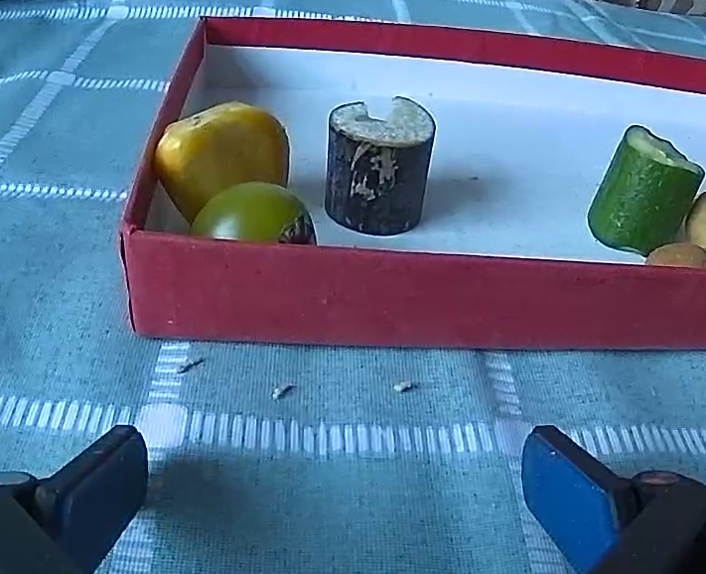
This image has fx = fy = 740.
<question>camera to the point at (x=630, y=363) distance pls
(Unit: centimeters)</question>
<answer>21.0</answer>
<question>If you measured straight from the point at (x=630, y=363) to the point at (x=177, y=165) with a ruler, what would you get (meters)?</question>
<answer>0.146</answer>
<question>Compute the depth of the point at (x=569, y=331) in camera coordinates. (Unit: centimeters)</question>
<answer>20.3</answer>
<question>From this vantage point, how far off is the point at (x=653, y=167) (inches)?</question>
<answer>9.5</answer>
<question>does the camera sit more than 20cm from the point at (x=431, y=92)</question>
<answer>Yes.</answer>
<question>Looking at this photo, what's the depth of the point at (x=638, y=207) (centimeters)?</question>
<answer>24.7</answer>
